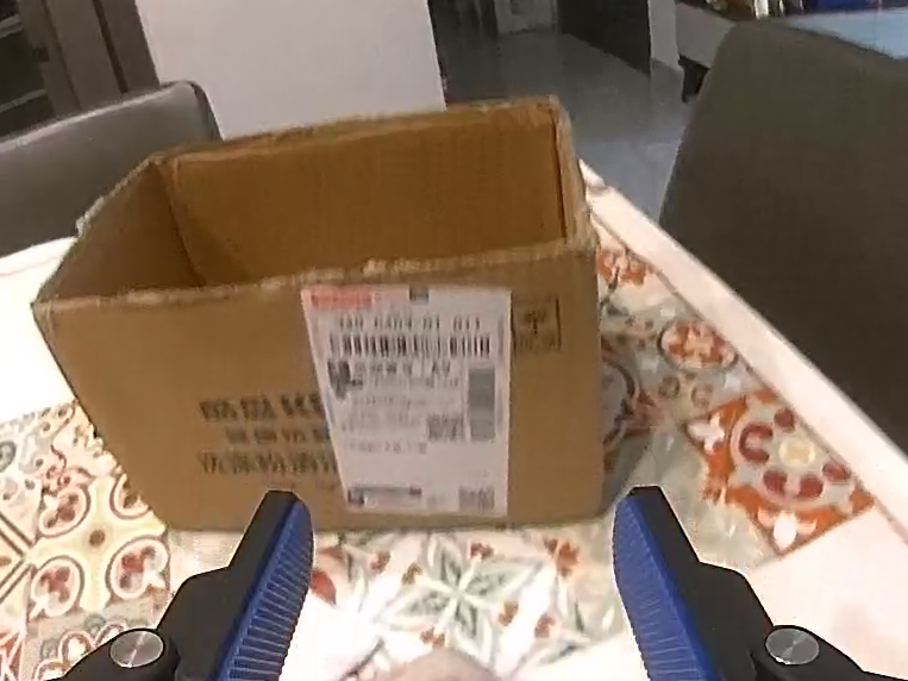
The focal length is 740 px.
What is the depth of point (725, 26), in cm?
210.4
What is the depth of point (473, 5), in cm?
354.9
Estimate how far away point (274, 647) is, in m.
0.10
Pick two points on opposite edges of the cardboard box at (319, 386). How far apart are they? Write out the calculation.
Actual size ≈ 20.0 cm
Edges: (307, 129), (327, 527)
Size in the image = sqrt((327 - 307)^2 + (527 - 129)^2) = 399 px
